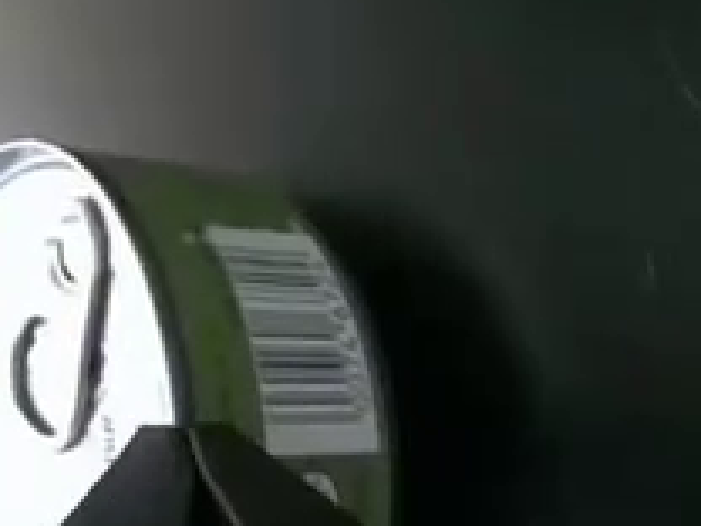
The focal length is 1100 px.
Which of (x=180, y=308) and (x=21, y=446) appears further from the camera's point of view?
(x=21, y=446)

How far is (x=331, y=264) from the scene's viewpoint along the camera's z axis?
0.14 metres

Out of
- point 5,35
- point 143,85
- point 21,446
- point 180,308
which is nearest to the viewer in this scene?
point 180,308

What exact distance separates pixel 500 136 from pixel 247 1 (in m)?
0.05

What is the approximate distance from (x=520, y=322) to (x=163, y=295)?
1.81 inches

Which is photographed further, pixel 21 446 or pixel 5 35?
pixel 5 35

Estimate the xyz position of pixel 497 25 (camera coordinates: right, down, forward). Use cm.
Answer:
(1.8, -3.1, 14.9)

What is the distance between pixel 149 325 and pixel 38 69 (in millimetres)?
98

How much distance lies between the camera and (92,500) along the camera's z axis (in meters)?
0.08

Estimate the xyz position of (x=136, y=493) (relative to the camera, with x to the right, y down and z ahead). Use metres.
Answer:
(-0.017, 0.018, 0.084)

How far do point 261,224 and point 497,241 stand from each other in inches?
1.18

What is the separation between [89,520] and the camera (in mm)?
78

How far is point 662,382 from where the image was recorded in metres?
0.13

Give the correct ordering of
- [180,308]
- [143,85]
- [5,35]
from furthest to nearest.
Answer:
[5,35], [143,85], [180,308]

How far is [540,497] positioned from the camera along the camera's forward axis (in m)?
0.14

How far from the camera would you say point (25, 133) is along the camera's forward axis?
0.21m

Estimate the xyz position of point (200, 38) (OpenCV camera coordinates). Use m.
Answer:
(-0.025, -0.037, 0.180)

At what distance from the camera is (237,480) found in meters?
0.09

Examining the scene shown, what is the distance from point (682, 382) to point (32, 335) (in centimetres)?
8.3

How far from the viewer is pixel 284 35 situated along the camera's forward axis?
17.0cm

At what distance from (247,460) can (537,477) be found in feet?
0.19

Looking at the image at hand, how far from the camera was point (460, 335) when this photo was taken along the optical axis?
14.8 cm
